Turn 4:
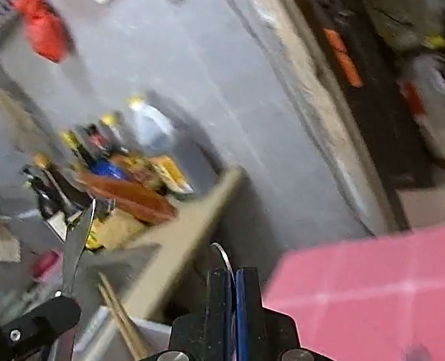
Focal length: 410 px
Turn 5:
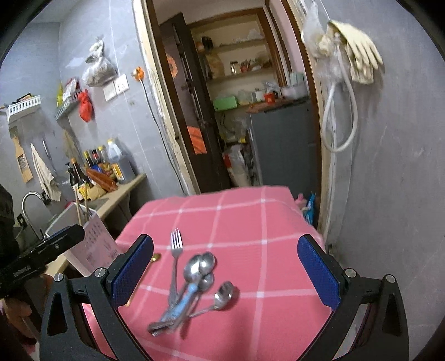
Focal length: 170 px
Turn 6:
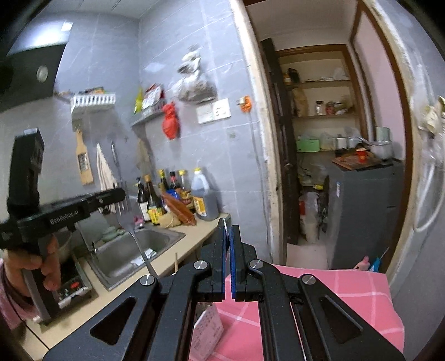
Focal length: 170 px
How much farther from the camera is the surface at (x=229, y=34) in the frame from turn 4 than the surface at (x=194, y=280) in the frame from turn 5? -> 46.9 cm
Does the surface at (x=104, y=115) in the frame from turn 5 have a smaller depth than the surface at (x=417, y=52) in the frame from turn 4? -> Yes
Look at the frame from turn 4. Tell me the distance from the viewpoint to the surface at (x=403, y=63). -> 157.6 cm
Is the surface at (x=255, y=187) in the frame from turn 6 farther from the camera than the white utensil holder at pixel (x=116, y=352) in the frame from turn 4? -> Yes
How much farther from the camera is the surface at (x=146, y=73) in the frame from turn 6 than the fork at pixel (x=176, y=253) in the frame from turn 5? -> 52.7 cm
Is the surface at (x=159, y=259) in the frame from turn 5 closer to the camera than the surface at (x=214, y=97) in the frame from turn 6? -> Yes
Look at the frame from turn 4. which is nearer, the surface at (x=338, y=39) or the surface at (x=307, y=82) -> The surface at (x=307, y=82)
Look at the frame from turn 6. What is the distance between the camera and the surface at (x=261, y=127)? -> 65.8 cm
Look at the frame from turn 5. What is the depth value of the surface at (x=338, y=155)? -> 64.9 cm
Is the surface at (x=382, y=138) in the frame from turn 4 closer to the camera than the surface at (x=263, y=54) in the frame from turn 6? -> No
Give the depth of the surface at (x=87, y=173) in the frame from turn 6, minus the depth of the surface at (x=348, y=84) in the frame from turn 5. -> 29.0 cm
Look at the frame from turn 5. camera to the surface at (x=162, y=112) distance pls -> 70.1 cm
